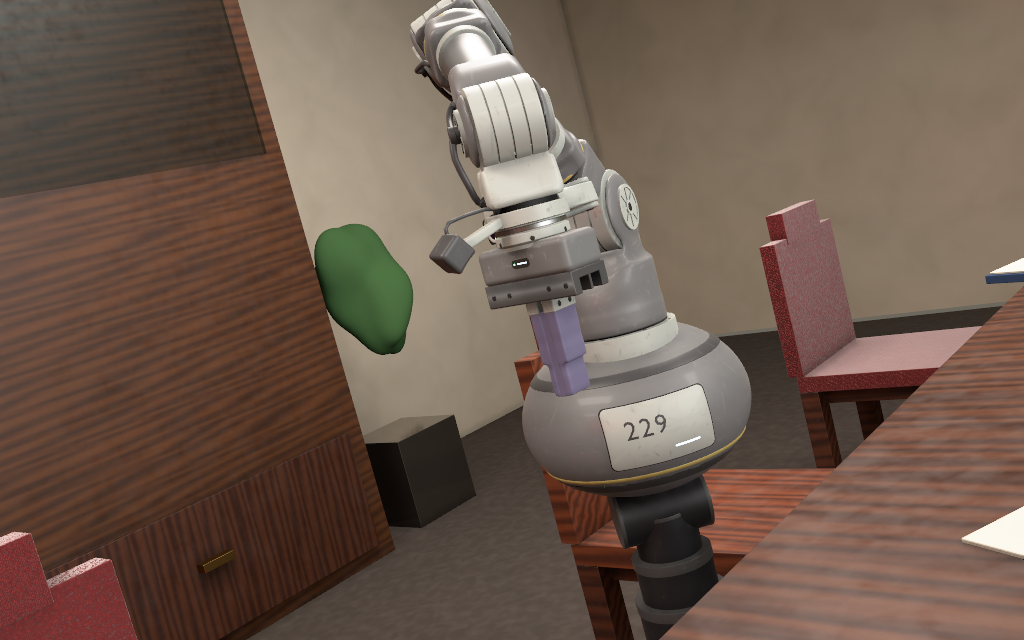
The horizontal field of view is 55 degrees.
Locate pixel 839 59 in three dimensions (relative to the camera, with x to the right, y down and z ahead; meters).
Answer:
(1.862, -1.481, 5.578)

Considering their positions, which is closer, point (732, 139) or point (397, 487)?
point (397, 487)

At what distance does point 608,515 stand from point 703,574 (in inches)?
30.88

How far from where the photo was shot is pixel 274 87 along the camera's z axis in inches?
189.81

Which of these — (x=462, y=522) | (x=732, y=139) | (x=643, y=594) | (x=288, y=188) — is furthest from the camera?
(x=732, y=139)

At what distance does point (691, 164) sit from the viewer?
6.342 meters

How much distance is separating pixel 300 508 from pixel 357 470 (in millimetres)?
294

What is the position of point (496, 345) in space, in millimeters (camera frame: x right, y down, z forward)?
(-92, 151, 5806)

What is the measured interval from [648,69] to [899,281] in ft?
6.774

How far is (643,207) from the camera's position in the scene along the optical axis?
6.656 meters

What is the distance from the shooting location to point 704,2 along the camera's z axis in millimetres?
5998

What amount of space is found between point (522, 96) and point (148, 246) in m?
2.774

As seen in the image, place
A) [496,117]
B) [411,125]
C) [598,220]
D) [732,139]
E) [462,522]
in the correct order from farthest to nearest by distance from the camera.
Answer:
1. [732,139]
2. [411,125]
3. [462,522]
4. [598,220]
5. [496,117]

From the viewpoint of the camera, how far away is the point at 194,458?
3.315 m

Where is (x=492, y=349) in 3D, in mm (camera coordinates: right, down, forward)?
(-115, 174, 5776)

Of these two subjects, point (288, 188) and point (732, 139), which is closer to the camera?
point (288, 188)

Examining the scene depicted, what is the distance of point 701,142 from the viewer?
20.527 ft

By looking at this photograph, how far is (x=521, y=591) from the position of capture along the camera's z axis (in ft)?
10.450

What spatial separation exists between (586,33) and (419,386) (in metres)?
2.794

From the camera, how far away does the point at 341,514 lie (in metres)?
3.715

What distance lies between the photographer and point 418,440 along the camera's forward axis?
13.569ft

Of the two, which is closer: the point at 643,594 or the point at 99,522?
the point at 643,594

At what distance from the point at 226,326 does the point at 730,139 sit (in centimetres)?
374.9
